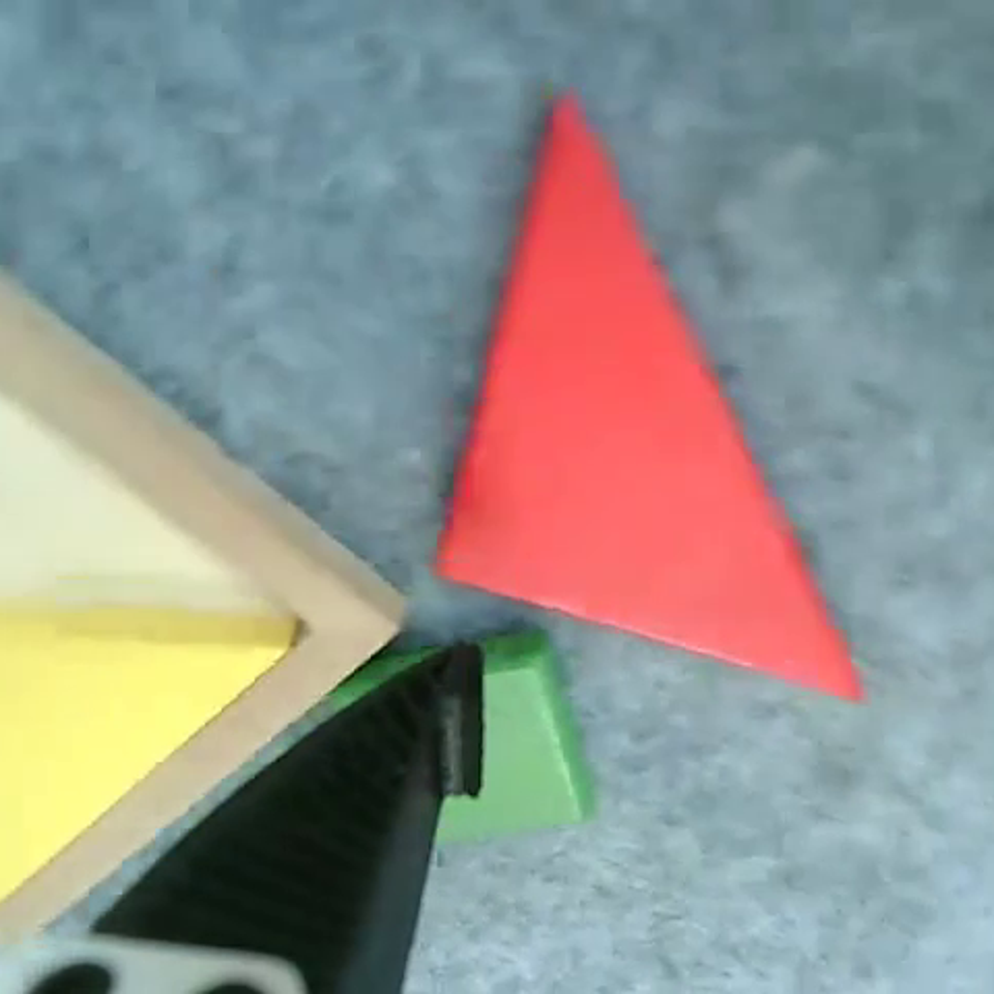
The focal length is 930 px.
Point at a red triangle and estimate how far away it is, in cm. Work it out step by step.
Position in the image: (614, 506)
Endpoints: (448, 526), (719, 392)
Size in pixels = sqrt((719 - 448)^2 + (526 - 392)^2) = 302 px
True size: about 4.4 cm
Depth = focal length * true size / size in pixels = 930 * 4.4 / 302 = 13.5 cm
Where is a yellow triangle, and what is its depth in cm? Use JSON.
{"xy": [38, 709], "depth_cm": 15.8}
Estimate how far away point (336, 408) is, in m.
0.139
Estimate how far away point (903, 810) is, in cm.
16.8
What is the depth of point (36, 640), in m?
0.152
